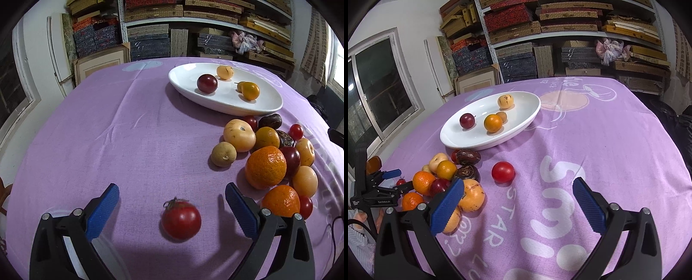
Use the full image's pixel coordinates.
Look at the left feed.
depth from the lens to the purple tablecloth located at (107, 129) ~20.2 centimeters
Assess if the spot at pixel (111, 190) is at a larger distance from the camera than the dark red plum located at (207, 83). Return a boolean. False
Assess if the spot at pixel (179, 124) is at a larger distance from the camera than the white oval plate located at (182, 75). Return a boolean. False
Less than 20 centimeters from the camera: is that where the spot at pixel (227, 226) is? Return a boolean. True
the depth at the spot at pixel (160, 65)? ~43.3 centimeters
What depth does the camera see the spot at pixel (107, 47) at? ~96.3 centimeters
